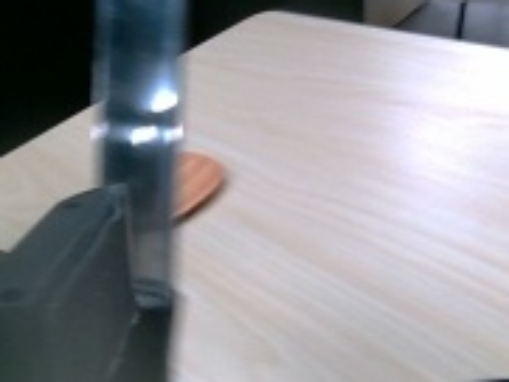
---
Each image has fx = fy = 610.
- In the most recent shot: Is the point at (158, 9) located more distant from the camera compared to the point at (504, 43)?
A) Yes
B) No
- B
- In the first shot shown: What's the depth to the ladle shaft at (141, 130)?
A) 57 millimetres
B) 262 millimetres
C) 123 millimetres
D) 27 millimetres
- C
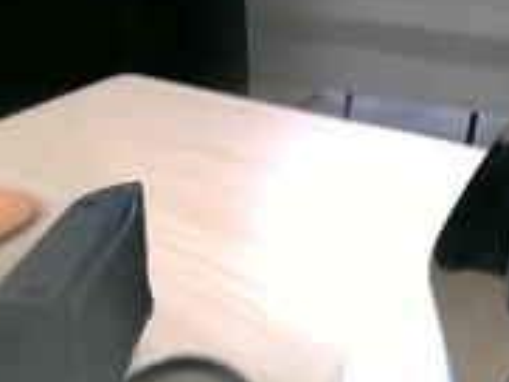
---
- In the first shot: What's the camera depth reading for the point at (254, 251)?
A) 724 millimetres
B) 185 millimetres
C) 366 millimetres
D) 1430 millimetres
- C
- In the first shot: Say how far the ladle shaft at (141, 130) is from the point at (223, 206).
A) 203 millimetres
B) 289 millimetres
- B
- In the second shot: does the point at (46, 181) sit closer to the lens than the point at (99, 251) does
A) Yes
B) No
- B
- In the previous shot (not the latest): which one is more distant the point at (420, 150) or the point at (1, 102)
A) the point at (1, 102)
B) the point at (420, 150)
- A
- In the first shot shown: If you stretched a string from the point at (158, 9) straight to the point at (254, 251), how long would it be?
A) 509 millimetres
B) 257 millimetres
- B
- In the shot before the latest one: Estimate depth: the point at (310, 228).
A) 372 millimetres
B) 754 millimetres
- A
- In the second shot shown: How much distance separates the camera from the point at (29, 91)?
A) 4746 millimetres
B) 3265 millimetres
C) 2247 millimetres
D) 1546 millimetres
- D
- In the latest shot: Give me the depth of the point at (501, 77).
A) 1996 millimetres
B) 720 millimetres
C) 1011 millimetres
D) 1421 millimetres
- D
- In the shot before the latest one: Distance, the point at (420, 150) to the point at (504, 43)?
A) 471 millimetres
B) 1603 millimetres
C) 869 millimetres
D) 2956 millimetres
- B
